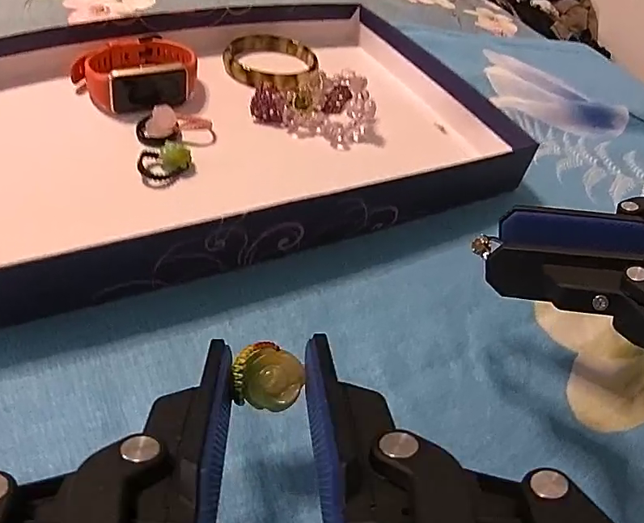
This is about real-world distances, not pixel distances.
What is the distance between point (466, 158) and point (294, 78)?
11.3 centimetres

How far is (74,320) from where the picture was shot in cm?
16.2

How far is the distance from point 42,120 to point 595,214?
0.861 ft

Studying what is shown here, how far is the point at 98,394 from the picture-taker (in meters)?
0.147

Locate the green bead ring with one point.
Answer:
[270, 378]

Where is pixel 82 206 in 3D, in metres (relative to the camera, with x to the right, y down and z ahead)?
(-0.103, -0.023, 0.197)

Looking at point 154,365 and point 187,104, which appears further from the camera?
point 187,104

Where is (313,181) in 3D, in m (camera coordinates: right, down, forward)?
(-0.004, -0.038, 0.238)

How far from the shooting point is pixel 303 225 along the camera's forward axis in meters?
0.194

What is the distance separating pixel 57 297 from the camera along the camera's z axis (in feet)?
0.507

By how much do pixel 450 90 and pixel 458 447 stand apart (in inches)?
8.69

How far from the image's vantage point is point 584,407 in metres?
0.182

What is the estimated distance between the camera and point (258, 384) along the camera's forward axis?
0.120 meters

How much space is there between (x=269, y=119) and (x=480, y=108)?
0.418 ft

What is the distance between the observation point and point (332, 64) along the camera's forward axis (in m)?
0.328

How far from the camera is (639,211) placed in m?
0.150

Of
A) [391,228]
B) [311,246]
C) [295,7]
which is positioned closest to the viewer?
[311,246]

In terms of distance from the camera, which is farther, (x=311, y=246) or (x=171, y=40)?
(x=171, y=40)
